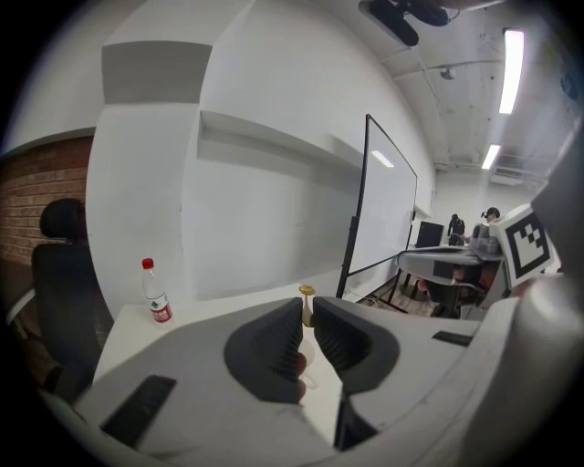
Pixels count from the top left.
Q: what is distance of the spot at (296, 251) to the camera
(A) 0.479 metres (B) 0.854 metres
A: (B)
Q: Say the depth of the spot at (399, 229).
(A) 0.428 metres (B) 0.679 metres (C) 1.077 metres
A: (C)
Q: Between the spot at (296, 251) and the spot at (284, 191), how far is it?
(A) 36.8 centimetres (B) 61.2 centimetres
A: (A)
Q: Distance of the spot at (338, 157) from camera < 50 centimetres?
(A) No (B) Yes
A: (A)
